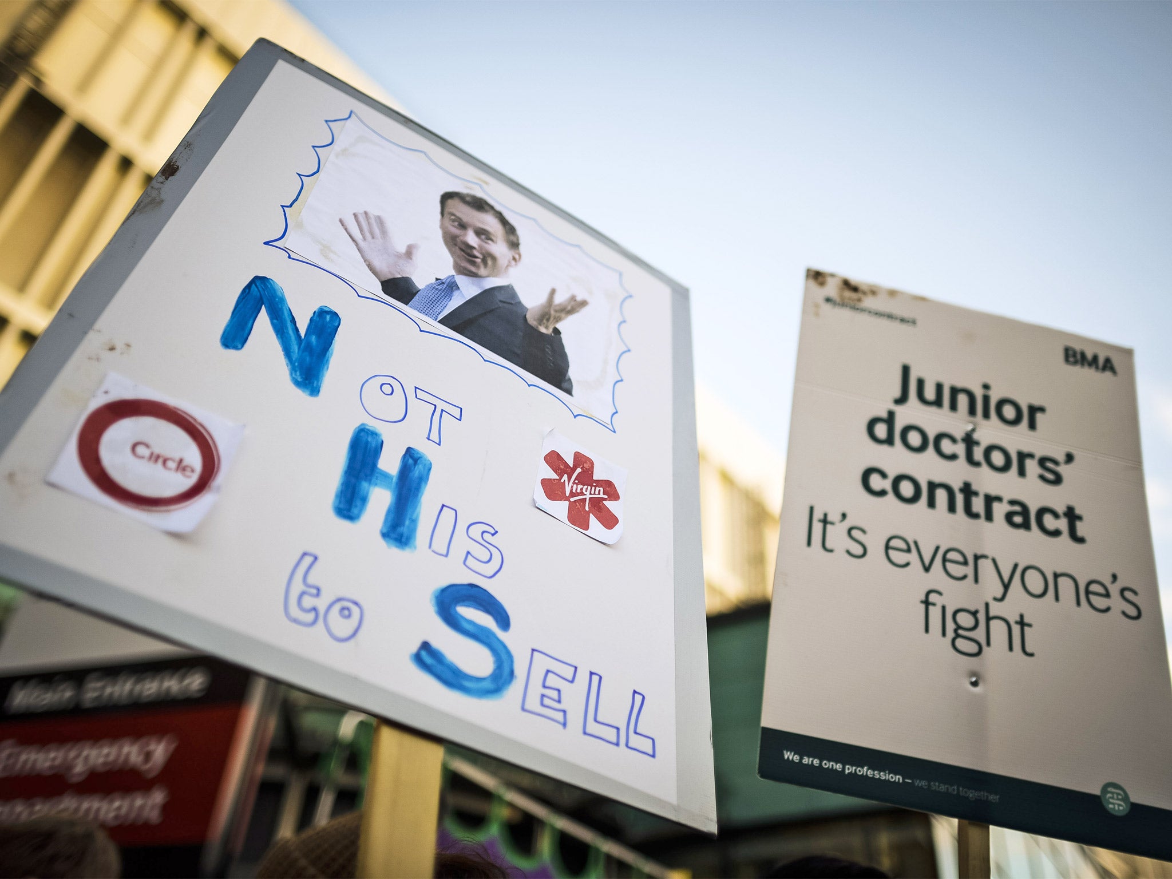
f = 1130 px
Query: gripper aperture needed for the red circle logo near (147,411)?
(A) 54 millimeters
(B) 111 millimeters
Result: (B) 111 millimeters
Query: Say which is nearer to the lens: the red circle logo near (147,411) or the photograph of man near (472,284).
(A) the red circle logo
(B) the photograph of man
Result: (A) the red circle logo
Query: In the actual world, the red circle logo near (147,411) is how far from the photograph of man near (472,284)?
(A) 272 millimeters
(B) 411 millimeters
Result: (B) 411 millimeters
